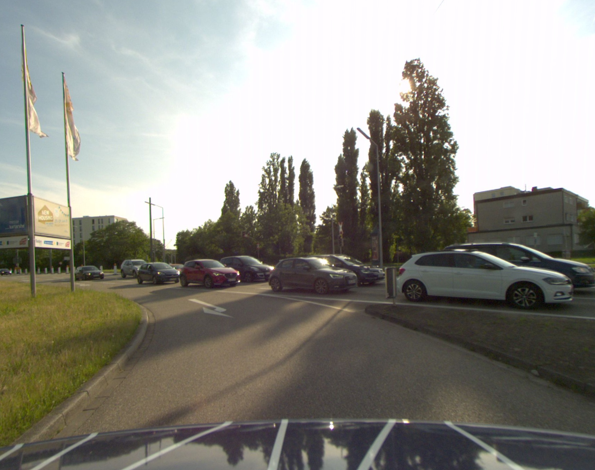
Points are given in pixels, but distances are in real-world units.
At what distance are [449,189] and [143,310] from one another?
44506 millimetres

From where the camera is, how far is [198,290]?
16.5m

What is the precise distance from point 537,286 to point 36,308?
1539 cm

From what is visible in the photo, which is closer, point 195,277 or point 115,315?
point 115,315

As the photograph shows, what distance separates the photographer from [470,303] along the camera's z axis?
8133 millimetres

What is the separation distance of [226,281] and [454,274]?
1115cm

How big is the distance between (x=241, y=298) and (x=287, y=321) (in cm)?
501

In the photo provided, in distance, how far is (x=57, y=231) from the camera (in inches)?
567

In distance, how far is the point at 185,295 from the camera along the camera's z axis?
14468 mm

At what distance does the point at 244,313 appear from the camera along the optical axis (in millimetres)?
9321

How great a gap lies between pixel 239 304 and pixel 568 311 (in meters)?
9.22

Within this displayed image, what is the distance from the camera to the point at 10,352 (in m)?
5.15

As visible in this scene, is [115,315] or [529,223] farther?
[529,223]

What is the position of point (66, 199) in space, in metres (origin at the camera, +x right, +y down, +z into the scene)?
(-11.51, -1.73, 15.56)

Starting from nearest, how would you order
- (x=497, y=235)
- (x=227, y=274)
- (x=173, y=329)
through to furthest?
(x=173, y=329)
(x=227, y=274)
(x=497, y=235)

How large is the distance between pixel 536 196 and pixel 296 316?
218 ft

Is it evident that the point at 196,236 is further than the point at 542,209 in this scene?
Yes

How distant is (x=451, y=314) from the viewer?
795cm

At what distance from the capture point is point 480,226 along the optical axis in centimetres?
6537

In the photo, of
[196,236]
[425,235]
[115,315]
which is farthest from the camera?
[196,236]

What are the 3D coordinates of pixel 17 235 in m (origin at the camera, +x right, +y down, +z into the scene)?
(-11.38, 0.01, 12.51)

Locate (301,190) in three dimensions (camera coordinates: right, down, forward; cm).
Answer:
(80, -1031, 7626)

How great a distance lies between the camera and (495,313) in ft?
25.8
